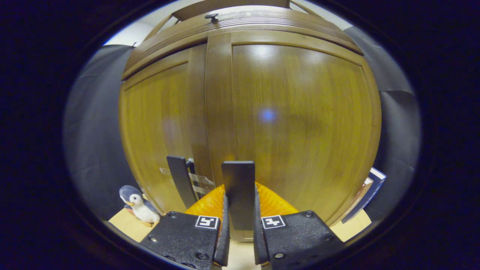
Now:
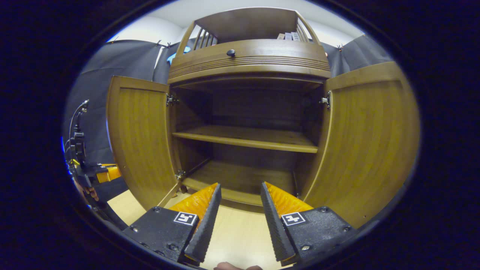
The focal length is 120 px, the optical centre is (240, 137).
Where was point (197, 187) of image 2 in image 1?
hidden
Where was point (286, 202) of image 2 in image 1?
on the gripper
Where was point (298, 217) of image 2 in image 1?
on the gripper
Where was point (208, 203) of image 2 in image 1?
on the gripper
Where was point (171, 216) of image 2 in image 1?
on the gripper
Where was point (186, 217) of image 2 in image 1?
on the gripper
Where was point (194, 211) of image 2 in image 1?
on the gripper
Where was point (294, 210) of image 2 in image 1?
on the gripper
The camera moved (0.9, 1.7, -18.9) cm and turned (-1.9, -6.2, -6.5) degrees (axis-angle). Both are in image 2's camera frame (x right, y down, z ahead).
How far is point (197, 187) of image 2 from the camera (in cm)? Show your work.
Match in image 1: hidden, so can't triangulate
Estimated depth ≈ 48.5 cm
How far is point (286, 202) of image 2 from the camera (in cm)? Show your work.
Match in image 1: it moves with the camera, so can't triangulate
Estimated depth ≈ 9.3 cm
